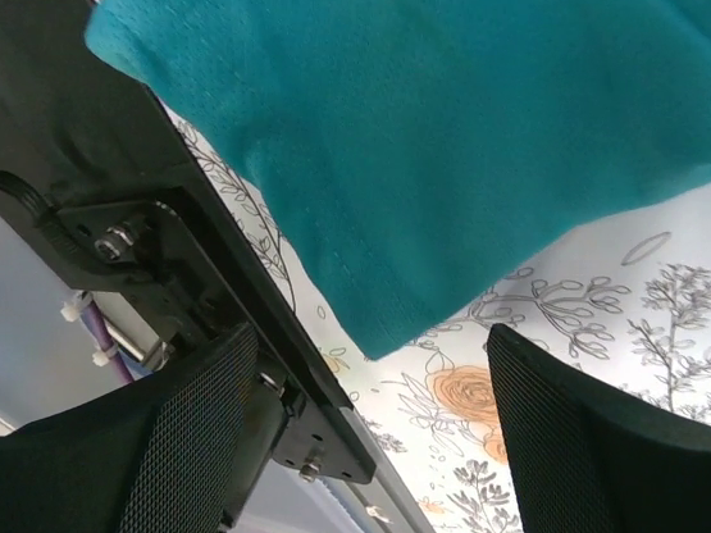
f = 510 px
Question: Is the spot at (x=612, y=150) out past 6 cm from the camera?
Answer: yes

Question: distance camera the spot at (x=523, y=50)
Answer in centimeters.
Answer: It's roughly 9.4 cm from the lens.

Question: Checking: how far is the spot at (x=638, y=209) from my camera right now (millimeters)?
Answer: Roughly 112 mm from the viewpoint.

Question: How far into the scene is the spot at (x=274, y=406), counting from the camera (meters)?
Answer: Looks like 0.218 m.

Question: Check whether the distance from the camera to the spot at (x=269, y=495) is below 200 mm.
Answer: no

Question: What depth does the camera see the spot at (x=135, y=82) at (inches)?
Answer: 5.6 in from the camera.

